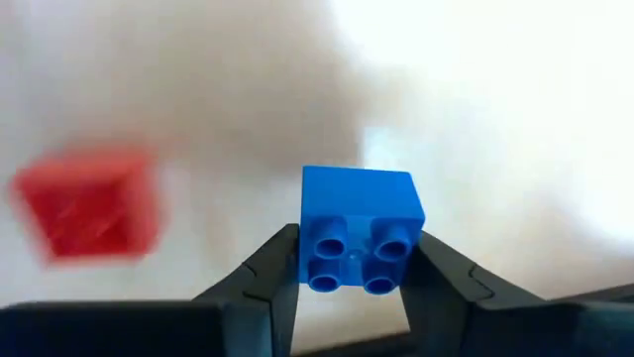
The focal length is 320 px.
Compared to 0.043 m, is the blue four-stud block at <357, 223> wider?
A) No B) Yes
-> A
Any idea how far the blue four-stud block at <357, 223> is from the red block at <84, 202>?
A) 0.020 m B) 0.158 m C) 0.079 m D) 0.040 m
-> C
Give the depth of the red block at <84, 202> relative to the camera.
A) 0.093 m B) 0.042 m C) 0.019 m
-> A
